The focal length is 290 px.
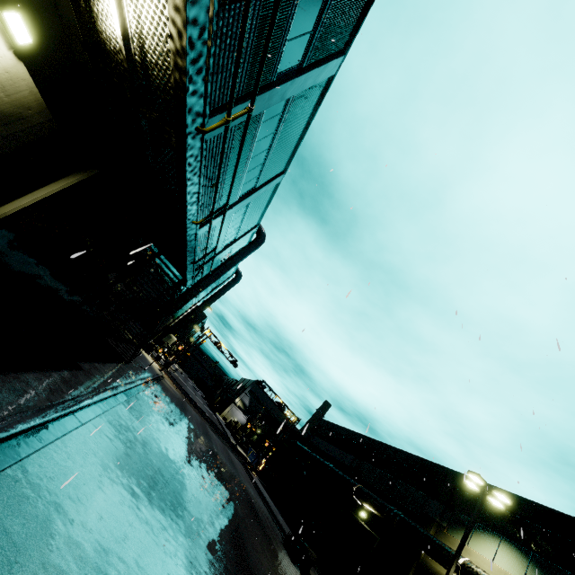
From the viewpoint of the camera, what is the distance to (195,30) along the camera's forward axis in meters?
2.95

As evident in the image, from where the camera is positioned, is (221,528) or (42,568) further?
(221,528)

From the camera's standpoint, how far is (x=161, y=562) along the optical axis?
607 cm

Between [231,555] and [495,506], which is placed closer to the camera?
[231,555]

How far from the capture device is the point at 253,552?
12109 mm

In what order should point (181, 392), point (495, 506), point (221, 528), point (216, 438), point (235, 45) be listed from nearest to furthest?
point (235, 45), point (221, 528), point (495, 506), point (216, 438), point (181, 392)

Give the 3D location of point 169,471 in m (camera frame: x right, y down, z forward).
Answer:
(-4.50, 7.00, 10.95)

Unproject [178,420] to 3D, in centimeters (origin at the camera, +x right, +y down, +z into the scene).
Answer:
(-803, 981, 2114)

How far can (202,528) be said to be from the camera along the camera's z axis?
9406mm

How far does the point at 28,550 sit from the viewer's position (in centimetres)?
380

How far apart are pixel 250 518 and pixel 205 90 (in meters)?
20.4

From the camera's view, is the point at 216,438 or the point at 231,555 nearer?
the point at 231,555

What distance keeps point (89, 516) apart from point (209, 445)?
22444mm

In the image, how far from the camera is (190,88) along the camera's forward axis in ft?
11.5

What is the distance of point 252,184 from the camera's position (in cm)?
1756

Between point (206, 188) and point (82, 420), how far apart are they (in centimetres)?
994

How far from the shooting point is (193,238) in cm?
797

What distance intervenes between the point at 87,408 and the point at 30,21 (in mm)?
9140

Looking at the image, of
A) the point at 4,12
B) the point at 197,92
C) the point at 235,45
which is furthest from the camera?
the point at 235,45

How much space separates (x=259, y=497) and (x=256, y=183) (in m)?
27.3

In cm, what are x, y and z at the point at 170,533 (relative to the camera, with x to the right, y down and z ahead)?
(-300, 629, 736)

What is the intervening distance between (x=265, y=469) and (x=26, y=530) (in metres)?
40.8

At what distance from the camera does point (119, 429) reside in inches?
389
